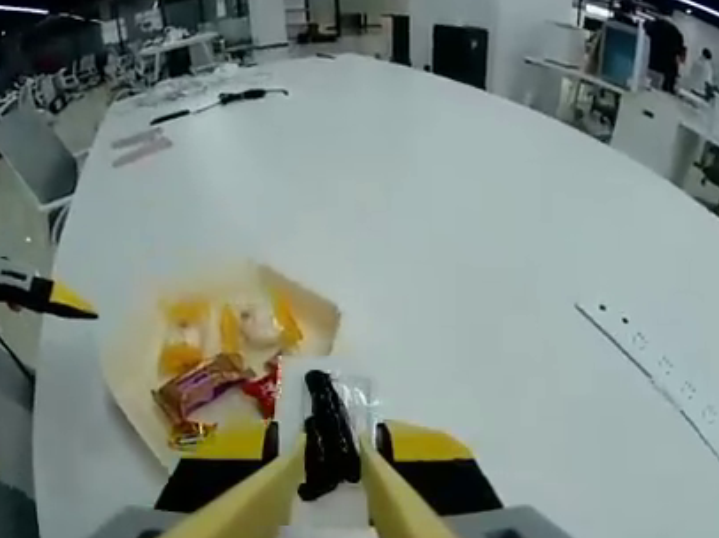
From the viewpoint of this photo, the point at (91, 80) is 459.8 centimetres away.
Looking through the camera, the tray near (309, 307) is about 34.3 centimetres away.
The camera sees the point at (262, 312) at a depth of 33.3 centimetres.
The point at (92, 174) lies at roughly 66.1 centimetres from the camera.
In terms of distance to the camera, between the point at (92, 257) and the point at (627, 218) the larger belongs to the point at (627, 218).
Straight-line distance, the tray near (309, 307) to the point at (603, 455): 30.5 centimetres.
Measured from the camera, the point at (603, 455) is 24.1 centimetres away.
The estimated depth of the point at (84, 105) from the camera is 442.3 centimetres.
